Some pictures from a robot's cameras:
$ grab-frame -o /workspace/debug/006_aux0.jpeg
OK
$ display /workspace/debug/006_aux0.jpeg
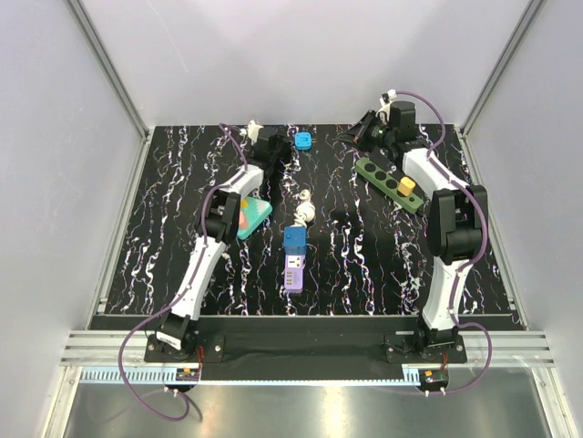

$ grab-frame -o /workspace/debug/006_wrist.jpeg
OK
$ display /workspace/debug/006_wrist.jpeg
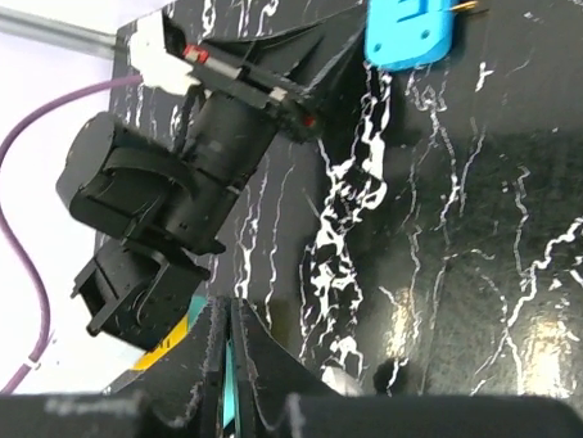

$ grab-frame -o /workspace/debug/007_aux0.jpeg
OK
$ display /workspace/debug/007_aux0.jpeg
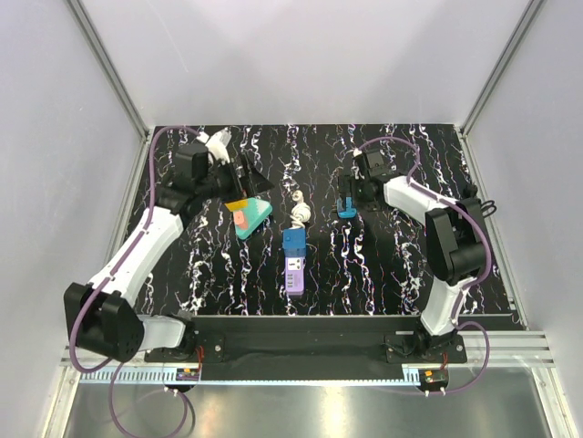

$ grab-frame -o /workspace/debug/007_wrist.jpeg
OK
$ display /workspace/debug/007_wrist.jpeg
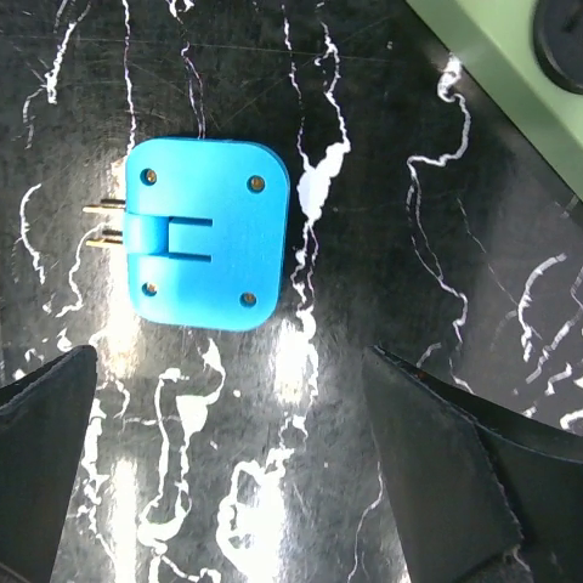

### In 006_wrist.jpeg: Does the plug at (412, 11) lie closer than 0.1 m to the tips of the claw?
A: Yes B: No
B: No

